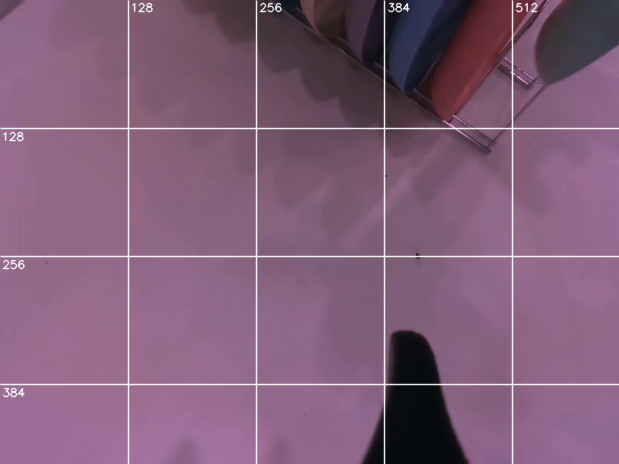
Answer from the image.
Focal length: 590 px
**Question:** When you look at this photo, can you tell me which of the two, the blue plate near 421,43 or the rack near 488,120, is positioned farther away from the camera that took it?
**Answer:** rack

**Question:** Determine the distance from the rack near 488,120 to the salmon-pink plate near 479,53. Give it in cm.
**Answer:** 15.8

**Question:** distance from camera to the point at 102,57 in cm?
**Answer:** 42.5

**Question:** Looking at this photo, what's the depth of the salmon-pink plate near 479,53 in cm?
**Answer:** 34.8

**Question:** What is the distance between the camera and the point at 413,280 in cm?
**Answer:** 42.3

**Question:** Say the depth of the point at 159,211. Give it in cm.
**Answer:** 39.4

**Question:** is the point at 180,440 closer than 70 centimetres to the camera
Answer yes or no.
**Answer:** Yes

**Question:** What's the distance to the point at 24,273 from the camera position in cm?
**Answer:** 35.7

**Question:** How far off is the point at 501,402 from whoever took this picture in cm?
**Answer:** 40.5

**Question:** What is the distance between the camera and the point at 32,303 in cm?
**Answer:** 35.3

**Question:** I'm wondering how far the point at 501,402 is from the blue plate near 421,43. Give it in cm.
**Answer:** 24.1

